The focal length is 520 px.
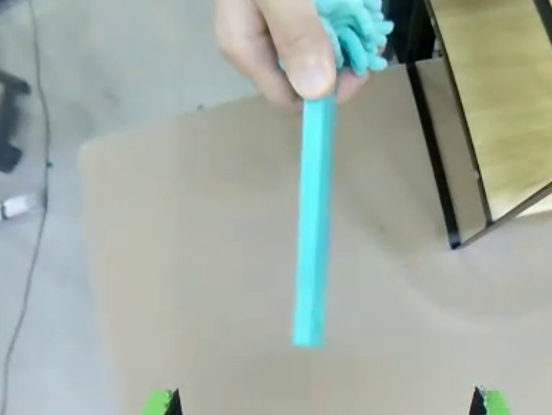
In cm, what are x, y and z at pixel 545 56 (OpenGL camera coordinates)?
(20.3, 12.0, -35.0)

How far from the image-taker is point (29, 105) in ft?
5.612

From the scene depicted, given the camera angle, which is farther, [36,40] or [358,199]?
[36,40]

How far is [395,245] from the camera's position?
0.500m

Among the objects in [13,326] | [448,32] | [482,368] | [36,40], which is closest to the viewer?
[448,32]

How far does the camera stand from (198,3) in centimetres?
168.0

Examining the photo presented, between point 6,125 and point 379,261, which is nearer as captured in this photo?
point 379,261

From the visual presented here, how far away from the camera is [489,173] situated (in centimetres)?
34.1

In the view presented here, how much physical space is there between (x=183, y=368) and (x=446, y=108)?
385 mm

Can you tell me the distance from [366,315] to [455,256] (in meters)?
0.105

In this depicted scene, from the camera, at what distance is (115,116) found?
163.2 centimetres

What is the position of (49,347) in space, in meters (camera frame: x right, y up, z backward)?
(-0.724, -0.425, -1.497)

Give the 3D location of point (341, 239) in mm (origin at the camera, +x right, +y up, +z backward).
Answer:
(64, -32, -511)

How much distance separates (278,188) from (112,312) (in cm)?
22.3

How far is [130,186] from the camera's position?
1.844 ft

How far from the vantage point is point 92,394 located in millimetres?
1441

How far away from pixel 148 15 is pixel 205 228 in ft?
4.632

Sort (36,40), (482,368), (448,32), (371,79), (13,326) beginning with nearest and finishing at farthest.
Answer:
1. (448,32)
2. (482,368)
3. (371,79)
4. (13,326)
5. (36,40)

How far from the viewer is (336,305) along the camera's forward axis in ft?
1.637

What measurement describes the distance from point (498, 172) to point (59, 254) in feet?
4.894

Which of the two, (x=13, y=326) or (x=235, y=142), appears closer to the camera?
(x=235, y=142)

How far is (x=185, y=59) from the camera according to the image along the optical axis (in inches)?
64.32

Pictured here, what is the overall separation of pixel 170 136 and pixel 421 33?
28.6cm
